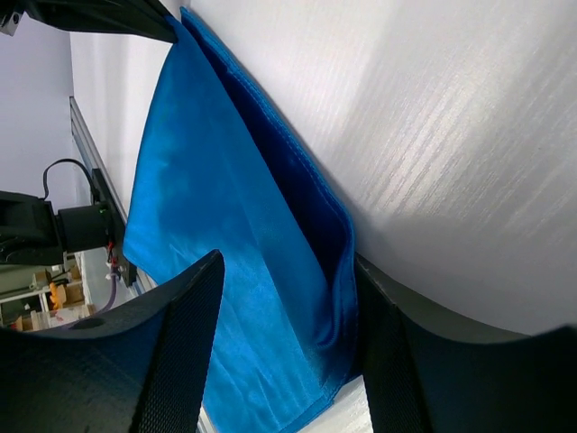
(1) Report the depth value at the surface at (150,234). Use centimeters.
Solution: 31.5
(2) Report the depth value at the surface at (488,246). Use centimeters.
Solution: 10.5
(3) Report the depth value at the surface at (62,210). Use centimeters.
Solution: 47.4
